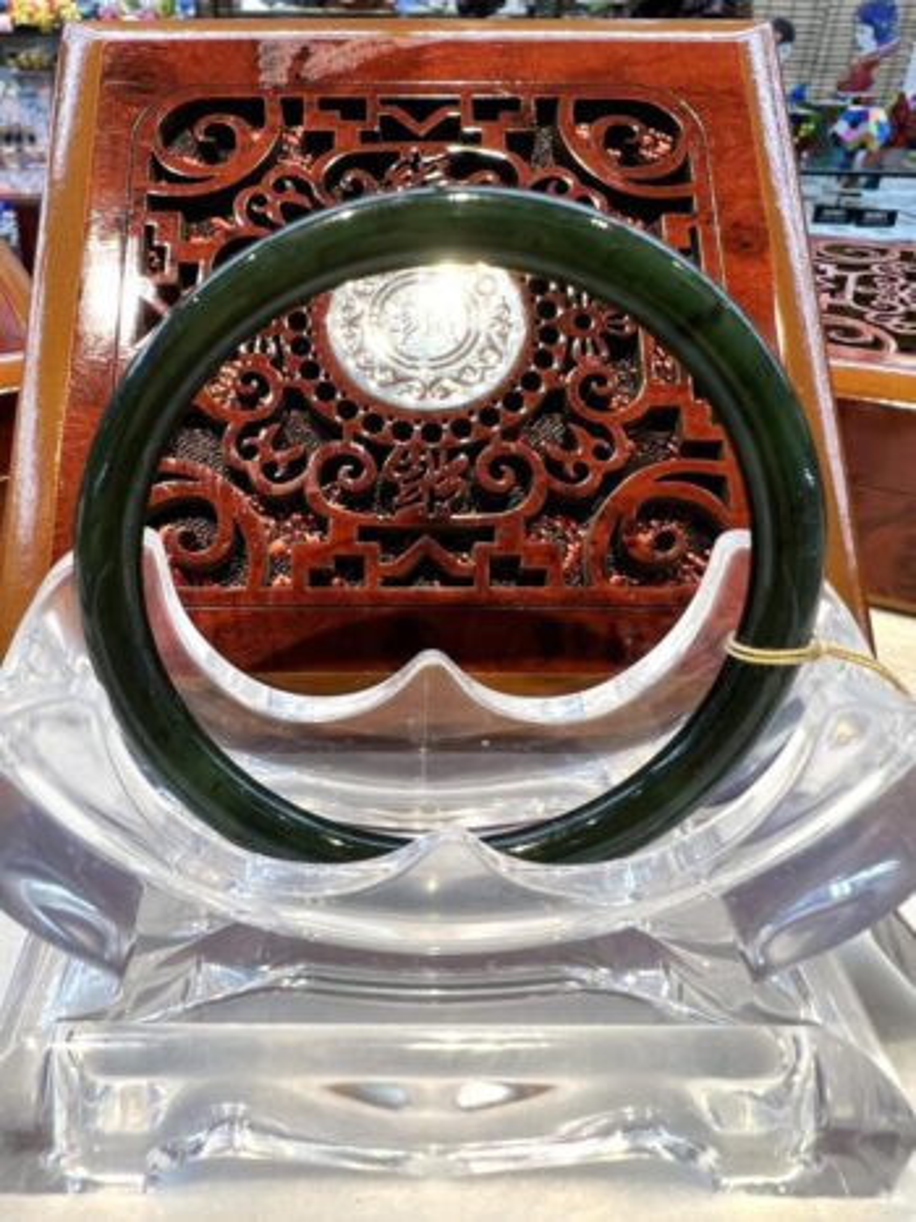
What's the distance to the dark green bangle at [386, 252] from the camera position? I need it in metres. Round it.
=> approximately 0.17 m
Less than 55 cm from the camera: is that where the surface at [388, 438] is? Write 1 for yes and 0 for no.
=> 1
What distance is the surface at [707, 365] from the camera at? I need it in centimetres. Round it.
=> approximately 18 cm
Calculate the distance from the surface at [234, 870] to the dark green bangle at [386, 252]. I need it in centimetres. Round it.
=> approximately 6 cm
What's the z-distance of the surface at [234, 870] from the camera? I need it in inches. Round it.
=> approximately 7 in
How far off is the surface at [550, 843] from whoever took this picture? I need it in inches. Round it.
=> approximately 7 in
